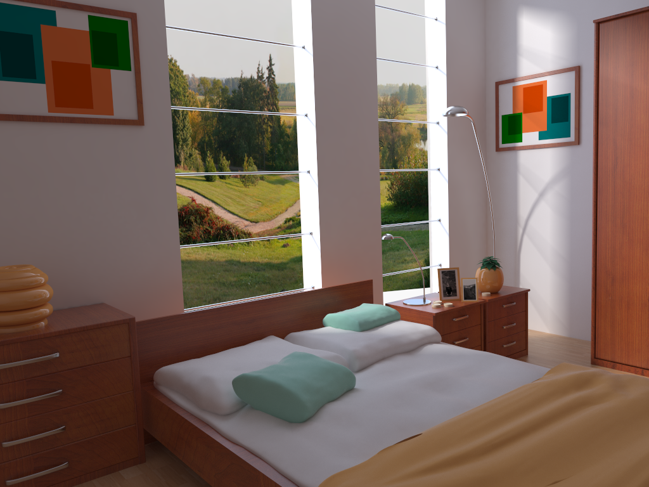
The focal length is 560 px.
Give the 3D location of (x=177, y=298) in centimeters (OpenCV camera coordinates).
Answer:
(-74, 28, 284)

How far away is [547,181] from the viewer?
13.0ft

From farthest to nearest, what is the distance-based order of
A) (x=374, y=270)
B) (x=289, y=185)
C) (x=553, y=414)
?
1. (x=289, y=185)
2. (x=374, y=270)
3. (x=553, y=414)

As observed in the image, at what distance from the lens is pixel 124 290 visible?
8.76 feet

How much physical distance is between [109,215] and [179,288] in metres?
0.50

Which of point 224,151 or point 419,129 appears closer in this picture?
point 224,151

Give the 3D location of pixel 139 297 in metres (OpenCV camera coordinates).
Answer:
(-0.89, 0.26, 2.72)

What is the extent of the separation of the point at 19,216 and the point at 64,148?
1.15 ft

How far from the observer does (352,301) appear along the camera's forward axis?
323 cm

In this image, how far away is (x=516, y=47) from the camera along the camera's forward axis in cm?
406

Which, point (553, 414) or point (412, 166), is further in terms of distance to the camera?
point (412, 166)

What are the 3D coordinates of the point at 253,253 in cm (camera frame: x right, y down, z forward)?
(-68, 10, 544)

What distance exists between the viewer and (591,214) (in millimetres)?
3746

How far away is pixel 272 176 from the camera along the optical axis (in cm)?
547

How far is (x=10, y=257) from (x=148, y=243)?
60 cm

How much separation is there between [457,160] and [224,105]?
227cm

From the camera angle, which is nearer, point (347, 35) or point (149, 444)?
point (149, 444)

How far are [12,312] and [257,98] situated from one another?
12.1ft

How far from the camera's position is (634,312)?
10.3 feet

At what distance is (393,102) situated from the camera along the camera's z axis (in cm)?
588

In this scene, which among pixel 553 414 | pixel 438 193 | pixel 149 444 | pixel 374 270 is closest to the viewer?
pixel 553 414

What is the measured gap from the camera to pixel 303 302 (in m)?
3.01

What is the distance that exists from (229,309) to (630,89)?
2.44 metres
